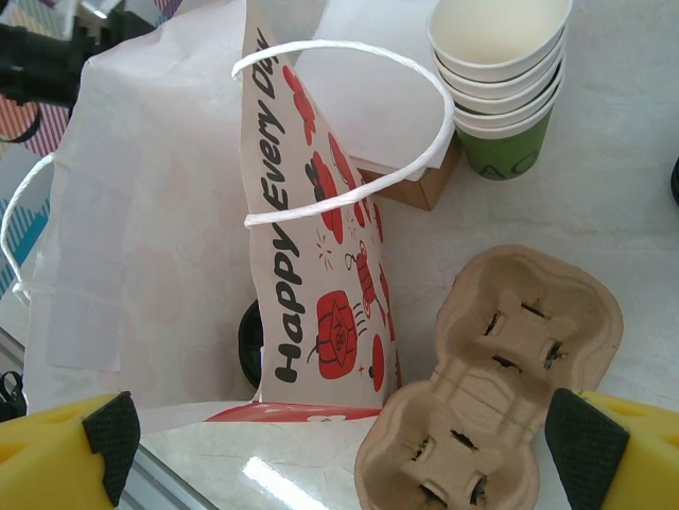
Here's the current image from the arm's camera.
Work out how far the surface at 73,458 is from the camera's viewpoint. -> 72 mm
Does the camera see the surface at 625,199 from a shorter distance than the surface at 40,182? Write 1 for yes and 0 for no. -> 1
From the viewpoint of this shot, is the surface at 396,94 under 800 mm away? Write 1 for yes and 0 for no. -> 1
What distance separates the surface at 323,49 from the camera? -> 475 mm
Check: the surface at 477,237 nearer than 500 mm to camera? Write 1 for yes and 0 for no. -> 1
